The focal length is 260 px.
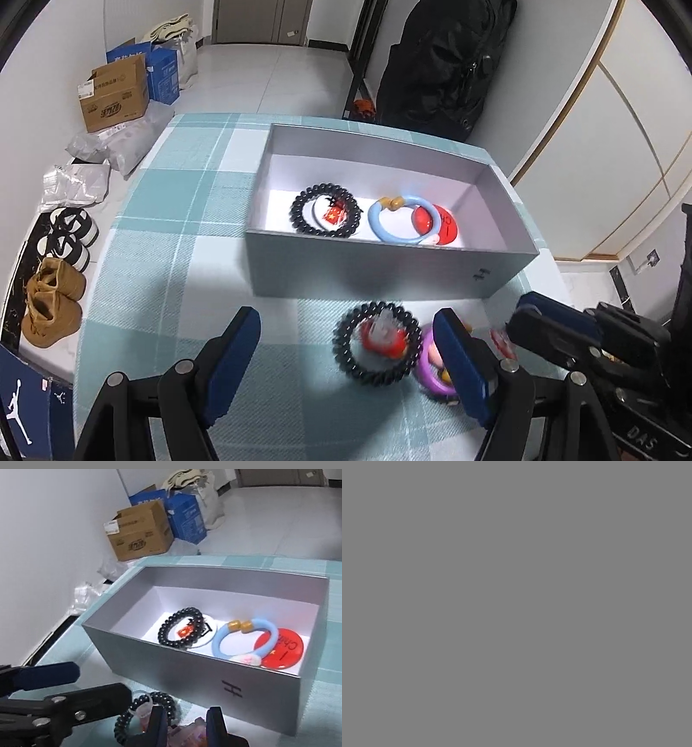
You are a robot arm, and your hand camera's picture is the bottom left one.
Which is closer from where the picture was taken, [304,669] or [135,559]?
[304,669]

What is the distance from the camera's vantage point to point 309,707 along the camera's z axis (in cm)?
15.4

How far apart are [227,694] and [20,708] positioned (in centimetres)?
11.8

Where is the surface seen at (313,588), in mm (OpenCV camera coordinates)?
(105, -18, 175)

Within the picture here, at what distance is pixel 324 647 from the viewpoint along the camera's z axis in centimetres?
18.4

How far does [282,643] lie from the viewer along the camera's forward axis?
198 millimetres

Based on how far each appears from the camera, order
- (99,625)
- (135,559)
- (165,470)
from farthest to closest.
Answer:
(165,470)
(135,559)
(99,625)

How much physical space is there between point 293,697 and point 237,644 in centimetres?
10.6

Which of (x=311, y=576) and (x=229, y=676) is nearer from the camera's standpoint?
(x=229, y=676)

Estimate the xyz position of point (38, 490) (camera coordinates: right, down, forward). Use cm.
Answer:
(-56.5, -52.2, 95.3)

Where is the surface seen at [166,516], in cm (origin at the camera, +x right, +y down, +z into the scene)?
(-2.5, -44.6, 124.2)

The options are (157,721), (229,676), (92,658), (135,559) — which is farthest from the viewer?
(135,559)

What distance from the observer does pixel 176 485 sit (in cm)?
138.9

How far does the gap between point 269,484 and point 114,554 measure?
1.74 metres

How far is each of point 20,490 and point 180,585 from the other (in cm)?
101.0

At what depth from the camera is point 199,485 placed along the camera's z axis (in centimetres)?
141.7

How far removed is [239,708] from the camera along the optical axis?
156 mm

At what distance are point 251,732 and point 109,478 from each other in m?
1.39

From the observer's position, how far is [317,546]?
3.662ft

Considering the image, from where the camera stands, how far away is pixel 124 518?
1.14 m

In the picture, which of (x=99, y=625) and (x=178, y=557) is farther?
(x=178, y=557)

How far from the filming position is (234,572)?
0.701ft

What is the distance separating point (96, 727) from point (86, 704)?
0.308 feet
